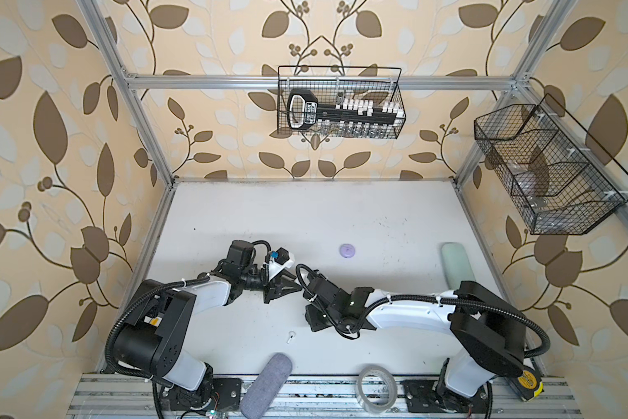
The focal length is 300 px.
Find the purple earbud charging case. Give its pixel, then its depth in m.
(346, 250), 1.003 m
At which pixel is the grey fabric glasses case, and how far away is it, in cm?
(263, 390), 72.9 cm
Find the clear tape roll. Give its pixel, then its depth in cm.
(376, 387), 76.6 cm
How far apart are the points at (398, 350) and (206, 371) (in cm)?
51.4
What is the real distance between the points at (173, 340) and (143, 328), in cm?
5.5
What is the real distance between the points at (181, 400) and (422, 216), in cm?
92.9
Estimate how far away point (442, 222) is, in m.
1.099
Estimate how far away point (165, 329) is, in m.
0.459
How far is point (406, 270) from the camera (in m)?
0.980
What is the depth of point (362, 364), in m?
0.803
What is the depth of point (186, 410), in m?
0.726
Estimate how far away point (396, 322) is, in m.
0.553
